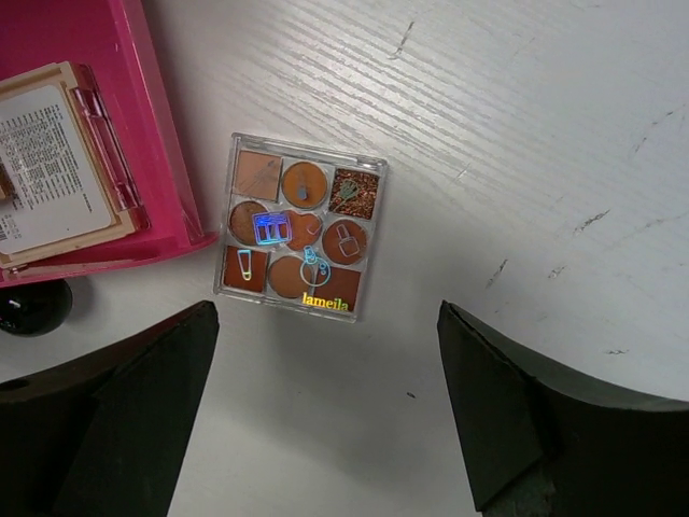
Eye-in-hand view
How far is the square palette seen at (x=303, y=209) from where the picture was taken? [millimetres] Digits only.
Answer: 183
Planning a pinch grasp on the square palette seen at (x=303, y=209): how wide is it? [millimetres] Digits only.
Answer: 67
